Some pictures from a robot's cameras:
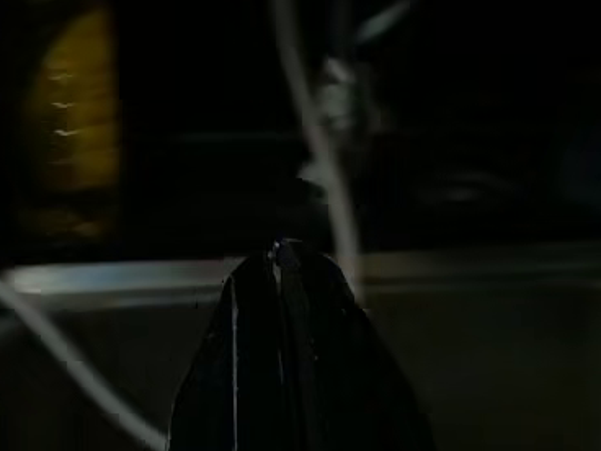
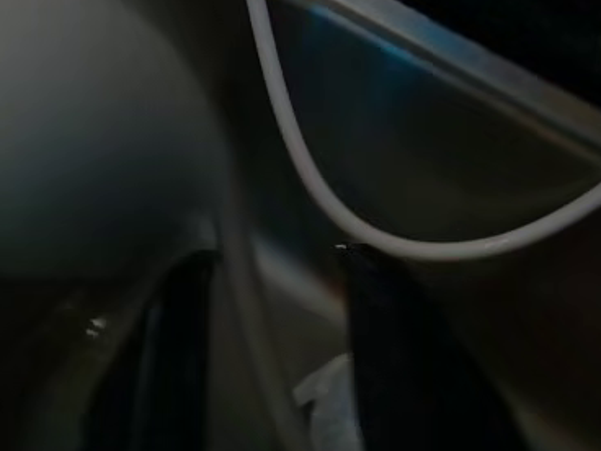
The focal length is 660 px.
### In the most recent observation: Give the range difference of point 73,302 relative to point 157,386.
298 millimetres

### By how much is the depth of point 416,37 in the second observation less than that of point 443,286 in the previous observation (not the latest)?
94 millimetres

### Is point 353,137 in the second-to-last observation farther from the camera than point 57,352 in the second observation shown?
yes

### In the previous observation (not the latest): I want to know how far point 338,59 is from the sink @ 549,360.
261 millimetres

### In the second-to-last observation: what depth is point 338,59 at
464 millimetres

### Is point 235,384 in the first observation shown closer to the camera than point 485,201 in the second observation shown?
yes

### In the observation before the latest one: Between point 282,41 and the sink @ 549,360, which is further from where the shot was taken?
the sink @ 549,360

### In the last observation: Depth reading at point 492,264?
415 millimetres

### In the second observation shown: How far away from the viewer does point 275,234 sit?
440 millimetres

